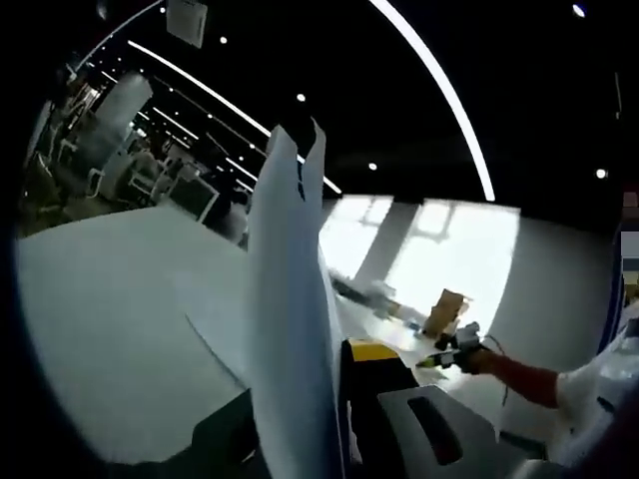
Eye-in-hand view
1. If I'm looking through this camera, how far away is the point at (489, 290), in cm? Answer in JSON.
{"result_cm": 194.4}
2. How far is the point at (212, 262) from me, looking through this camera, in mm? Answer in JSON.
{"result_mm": 433}
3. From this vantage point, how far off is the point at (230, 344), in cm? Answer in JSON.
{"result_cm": 18.4}
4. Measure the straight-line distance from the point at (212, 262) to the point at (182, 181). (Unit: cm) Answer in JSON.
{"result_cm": 159.4}
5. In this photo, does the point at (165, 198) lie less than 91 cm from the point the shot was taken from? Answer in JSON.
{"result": false}
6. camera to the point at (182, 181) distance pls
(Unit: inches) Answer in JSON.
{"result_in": 56.6}
